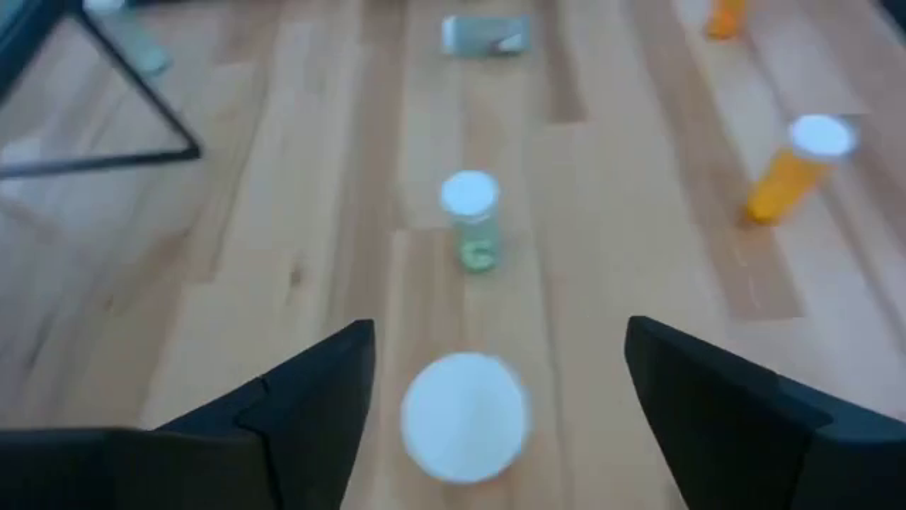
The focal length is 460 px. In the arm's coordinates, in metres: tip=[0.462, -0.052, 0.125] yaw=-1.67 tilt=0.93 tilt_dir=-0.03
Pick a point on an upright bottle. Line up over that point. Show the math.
Upright bottle: at (465, 415)
Going straight down, the gripper lands at: (503, 412)
Gap right in the image ≈ -0.014 m
Gap up in the image ≈ 0.000 m
Image right, in the arm's axes = (cos(yaw), sin(yaw)) = (cos(-1.67), sin(-1.67)) = (-0.099, -0.995)
Image up, in the arm's axes = (-sin(yaw), cos(yaw)) = (0.995, -0.099)
Move = gap right × image right + gap up × image up = -0.014 × (-0.099, -0.995) + 0.000 × (0.995, -0.099) = (0.001, 0.014) m
New position = tip + move = (0.462, -0.052) + (0.001, 0.014) = (0.463, -0.038) m
Length of the move = √(0.001² + 0.014²) = 0.014 m
Lined up before the move (within 0.02 m)? 0.014 < 0.02, so yes
